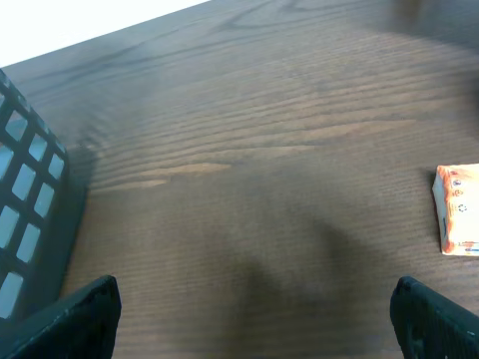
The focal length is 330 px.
The fingertips would come level with the grey basket near (7,193) after a forward move of 11.1 cm.
With respect to the fingers, the grey basket near (7,193) is located on the left.
